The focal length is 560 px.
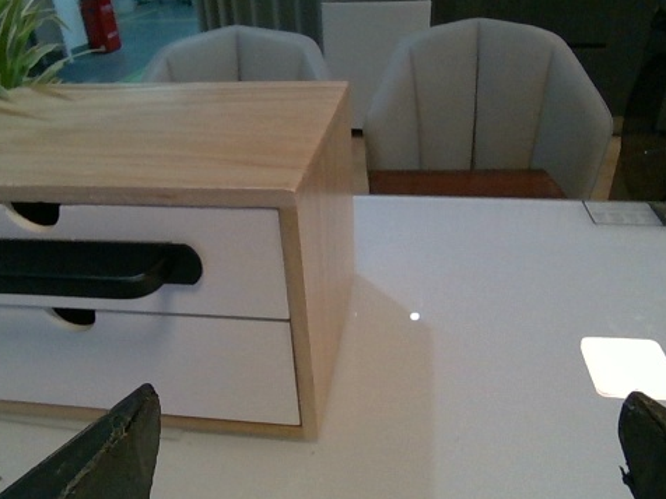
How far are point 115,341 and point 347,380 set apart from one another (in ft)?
0.664

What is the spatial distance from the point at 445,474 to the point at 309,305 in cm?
17.0

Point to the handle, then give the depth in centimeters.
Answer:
(51, 267), 34.6 centimeters

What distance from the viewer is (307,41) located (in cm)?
115.1

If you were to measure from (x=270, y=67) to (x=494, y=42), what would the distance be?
1.466 feet

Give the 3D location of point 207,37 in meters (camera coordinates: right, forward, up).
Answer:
(-0.255, 1.163, 0.432)

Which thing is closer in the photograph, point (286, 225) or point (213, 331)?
point (286, 225)

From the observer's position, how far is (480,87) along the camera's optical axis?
1124 mm

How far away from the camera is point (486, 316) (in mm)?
577

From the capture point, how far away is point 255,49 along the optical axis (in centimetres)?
116.1

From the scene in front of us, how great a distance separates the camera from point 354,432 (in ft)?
1.446

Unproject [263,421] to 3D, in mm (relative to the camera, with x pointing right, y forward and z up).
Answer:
(-53, 420, -132)

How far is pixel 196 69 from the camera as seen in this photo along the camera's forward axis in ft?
3.773

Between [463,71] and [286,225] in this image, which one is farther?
[463,71]

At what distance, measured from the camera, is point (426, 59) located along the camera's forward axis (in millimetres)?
1116

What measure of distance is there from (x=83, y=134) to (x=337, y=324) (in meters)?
0.264

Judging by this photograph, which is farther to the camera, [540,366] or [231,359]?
[540,366]

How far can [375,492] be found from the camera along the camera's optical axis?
39.3 centimetres
